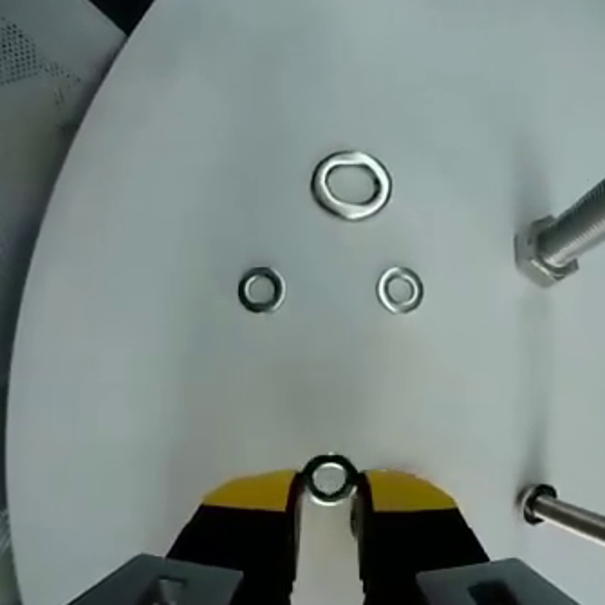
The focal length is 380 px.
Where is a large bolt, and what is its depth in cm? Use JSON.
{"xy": [549, 246], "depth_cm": 13.8}
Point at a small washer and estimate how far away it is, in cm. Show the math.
Position in the image: (398, 273)
Edge pixels: (378, 290), (423, 290)
Size in pixels = 423 - 378 = 45 px
True size ≈ 1.9 cm
Distance from the camera = focal length * true size / size in pixels = 380 * 1.9 / 45 = 16.0 cm
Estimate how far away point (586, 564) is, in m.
0.122
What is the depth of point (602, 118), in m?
0.183
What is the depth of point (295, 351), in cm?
14.8
